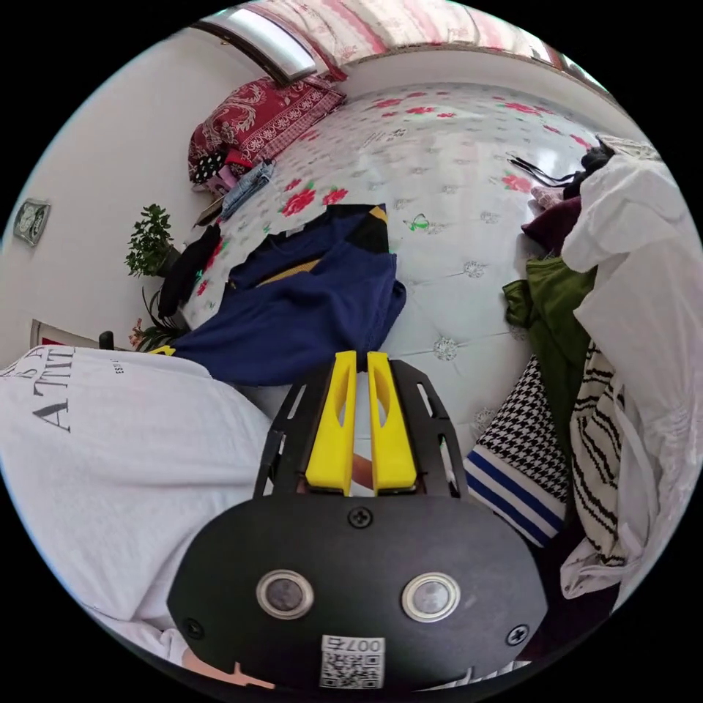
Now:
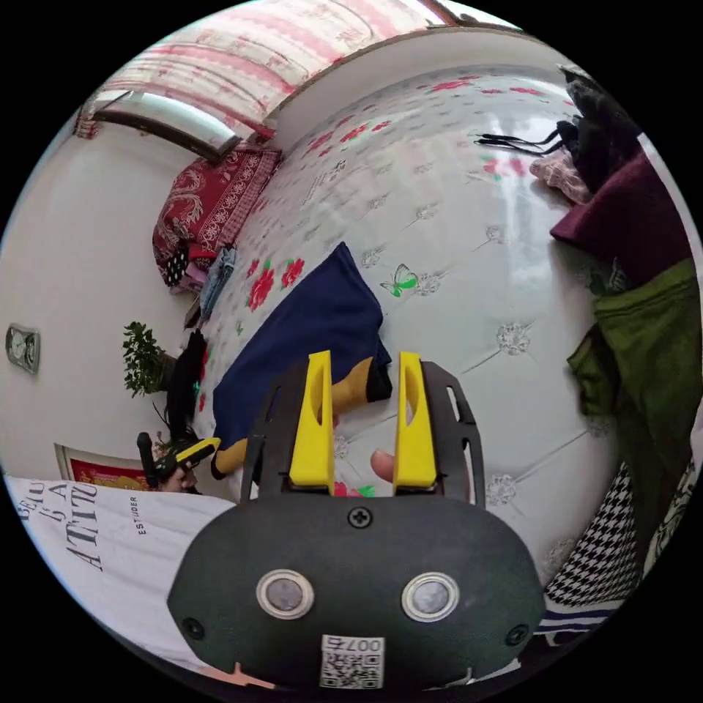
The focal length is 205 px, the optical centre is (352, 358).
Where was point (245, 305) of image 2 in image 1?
[278, 211]
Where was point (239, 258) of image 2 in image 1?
[276, 174]
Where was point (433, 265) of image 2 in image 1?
[442, 220]
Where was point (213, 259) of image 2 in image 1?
[248, 169]
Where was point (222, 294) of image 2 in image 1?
[250, 200]
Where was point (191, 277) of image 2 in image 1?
[221, 178]
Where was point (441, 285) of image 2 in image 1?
[442, 231]
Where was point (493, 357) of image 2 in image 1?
[459, 275]
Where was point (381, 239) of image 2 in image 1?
[413, 195]
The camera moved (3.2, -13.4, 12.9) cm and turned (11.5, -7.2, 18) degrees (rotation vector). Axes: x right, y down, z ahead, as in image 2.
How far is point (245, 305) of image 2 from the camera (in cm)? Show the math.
In image 1: (278, 211)
Lens distortion: too large to triangulate
Estimated depth ≈ 61.8 cm
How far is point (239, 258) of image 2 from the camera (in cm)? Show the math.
In image 1: (276, 174)
Lens distortion: too large to triangulate
Estimated depth ≈ 88.0 cm
